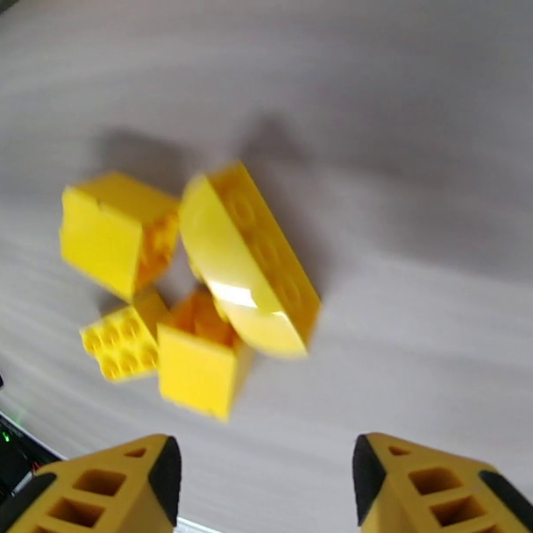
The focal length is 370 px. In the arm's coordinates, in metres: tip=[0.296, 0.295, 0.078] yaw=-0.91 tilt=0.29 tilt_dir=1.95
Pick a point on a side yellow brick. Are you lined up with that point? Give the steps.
Side yellow brick: pixel (117, 236)
Going straight down, the gripper lands at: (324, 329)
Error right in the picture: about -0.068 m
Error up in the picture: about 0.045 m
Picture right, in the arm's axes = (cos(yaw), sin(yaw)) = (cos(-0.91), sin(-0.91)) = (0.614, -0.790)
Picture up, in the arm's axes = (-sin(yaw), cos(yaw)) = (0.790, 0.614)
Move = error right * picture right + error up * picture up = -0.068 * (0.614, -0.790) + 0.045 * (0.790, 0.614) = (-0.006, 0.081) m
New position = tip + move = (0.296, 0.295) + (-0.006, 0.081) = (0.290, 0.376) m
Length of the move = sqrt((-0.006)^2 + 0.081^2) = 0.081 m
Lined up (within 0.02 m)? 0.081 >= 0.02, so no
